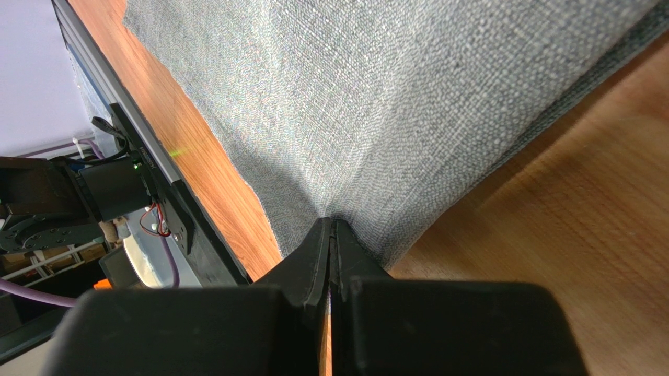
### The napkin seen at (392,101): less than 5cm from camera?
no

### What depth does the camera see the spot at pixel (135,82) at?
32.0cm

### Depth to the spot at pixel (231,224), please.
26.9cm

### closer one? the spot at pixel (152,165) / the spot at pixel (263,173)
the spot at pixel (263,173)

